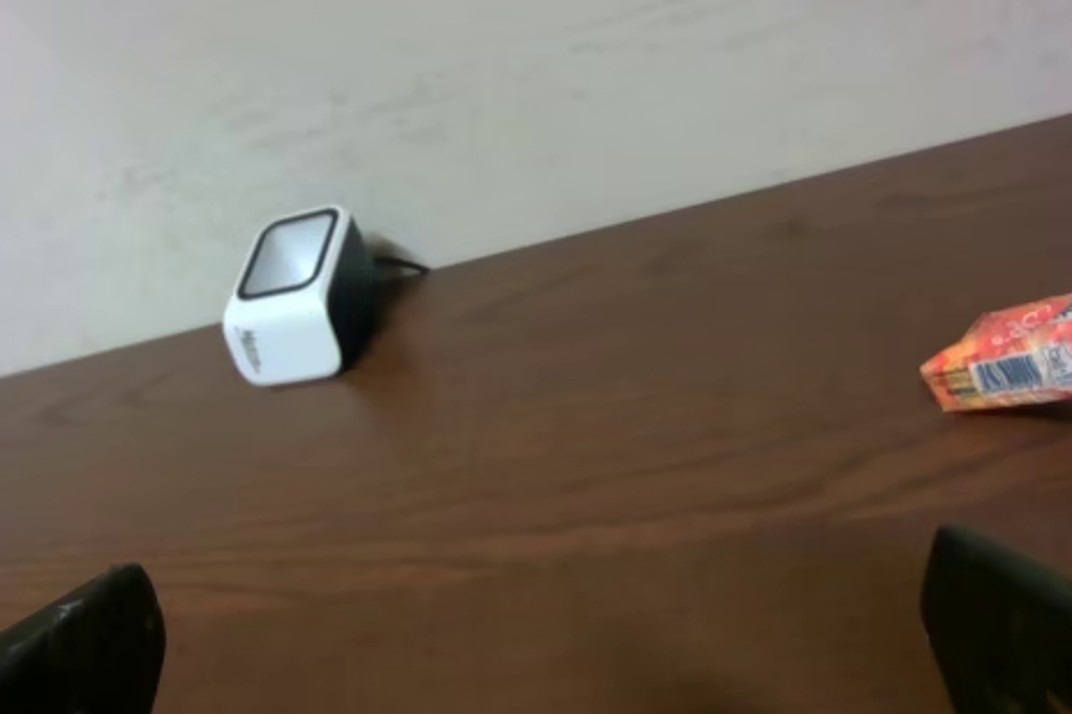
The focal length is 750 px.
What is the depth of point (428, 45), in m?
0.54
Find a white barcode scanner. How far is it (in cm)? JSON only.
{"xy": [301, 310], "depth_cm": 49.8}
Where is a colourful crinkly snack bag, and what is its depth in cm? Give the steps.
Pixel: (1045, 352)
Opposite edges: (1033, 303), (1059, 399)
Size in the image = sqrt((1059 - 1033)^2 + (399 - 303)^2) = 99 px
Actual size ≈ 4.1 cm
Depth = focal length * actual size / size in the image = 750 * 4.1 / 99 = 31.1 cm
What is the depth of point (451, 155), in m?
0.57
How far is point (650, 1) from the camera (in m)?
0.50
